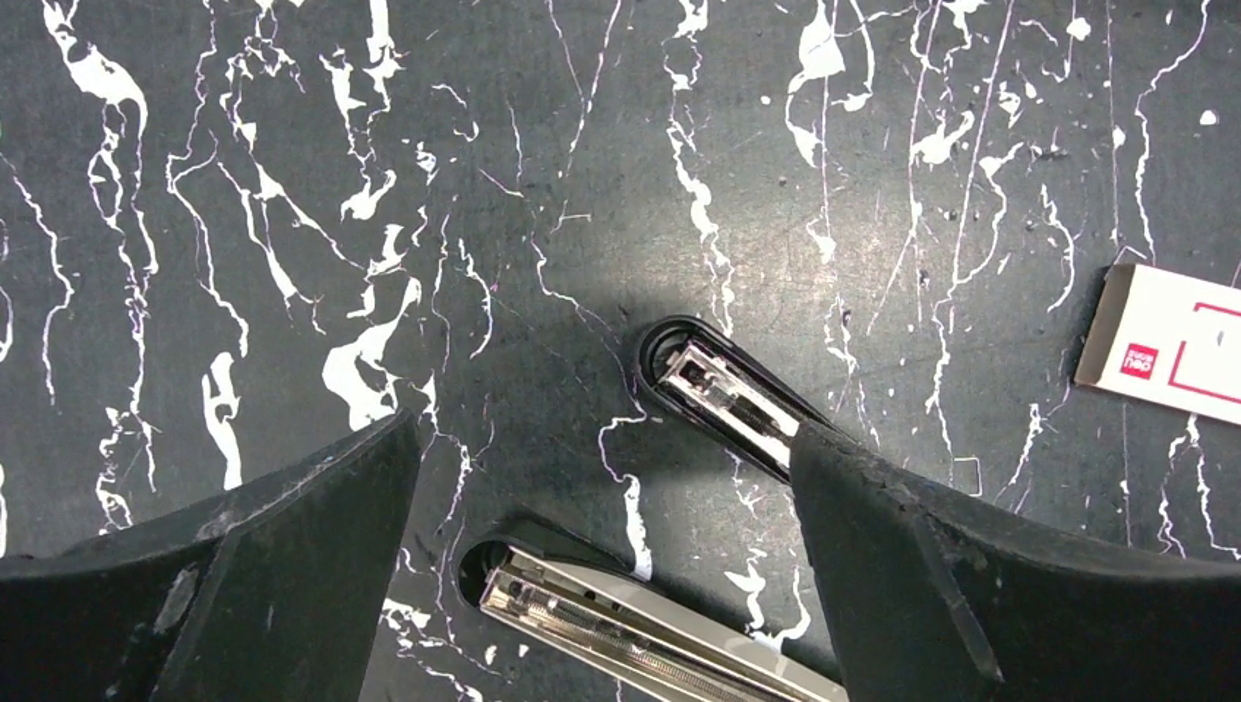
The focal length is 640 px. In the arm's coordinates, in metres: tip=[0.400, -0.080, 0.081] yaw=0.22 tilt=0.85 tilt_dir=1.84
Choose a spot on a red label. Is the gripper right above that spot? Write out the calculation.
Red label: pixel (1139, 357)
Going straight down, the gripper lands at: (612, 404)
Error right in the picture: about 0.162 m
Error up in the picture: about 0.016 m
Picture right, in the arm's axes = (cos(yaw), sin(yaw)) = (cos(0.22), sin(0.22)) = (0.976, 0.218)
Picture up, in the arm's axes = (-sin(yaw), cos(yaw)) = (-0.218, 0.976)
Move = error right * picture right + error up * picture up = 0.162 * (0.976, 0.218) + 0.016 * (-0.218, 0.976) = (0.155, 0.051) m
New position = tip + move = (0.400, -0.080) + (0.155, 0.051) = (0.555, -0.029) m
Distance to move = sqrt(0.155^2 + 0.051^2) = 0.163 m
Lined up (within 0.02 m)? 0.163 >= 0.02, so no
